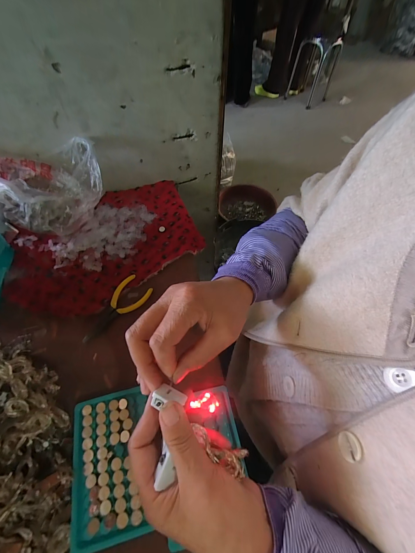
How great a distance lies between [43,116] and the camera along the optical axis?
376 millimetres

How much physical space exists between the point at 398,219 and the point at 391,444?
177mm

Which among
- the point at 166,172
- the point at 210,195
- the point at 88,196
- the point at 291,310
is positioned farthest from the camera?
the point at 210,195

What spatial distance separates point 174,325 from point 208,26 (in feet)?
1.499

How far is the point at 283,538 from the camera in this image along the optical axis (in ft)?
0.538

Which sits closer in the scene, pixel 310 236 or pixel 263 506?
pixel 263 506

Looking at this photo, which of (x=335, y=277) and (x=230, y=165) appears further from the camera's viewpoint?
(x=230, y=165)

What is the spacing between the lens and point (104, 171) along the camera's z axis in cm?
46.8

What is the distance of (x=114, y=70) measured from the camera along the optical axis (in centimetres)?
35.1

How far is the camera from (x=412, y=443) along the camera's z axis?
0.537 feet

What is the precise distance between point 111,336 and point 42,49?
0.408 m

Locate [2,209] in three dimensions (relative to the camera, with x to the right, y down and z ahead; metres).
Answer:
(-0.386, -0.125, 0.432)

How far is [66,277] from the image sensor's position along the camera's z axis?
38.9cm

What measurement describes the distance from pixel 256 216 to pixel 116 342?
4.361 feet

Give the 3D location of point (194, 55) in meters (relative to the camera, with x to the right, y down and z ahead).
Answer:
(-0.020, -0.342, 0.356)

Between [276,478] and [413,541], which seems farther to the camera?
[276,478]

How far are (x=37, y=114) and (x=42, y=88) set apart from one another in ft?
0.144

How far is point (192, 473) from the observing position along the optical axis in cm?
16.9

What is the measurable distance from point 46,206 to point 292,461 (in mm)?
551

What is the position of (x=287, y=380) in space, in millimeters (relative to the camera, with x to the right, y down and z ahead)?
(104, 137, 301)

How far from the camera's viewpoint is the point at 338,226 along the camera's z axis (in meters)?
0.236

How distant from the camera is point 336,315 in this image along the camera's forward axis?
223mm

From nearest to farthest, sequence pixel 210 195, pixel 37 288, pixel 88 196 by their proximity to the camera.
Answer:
pixel 37 288, pixel 88 196, pixel 210 195
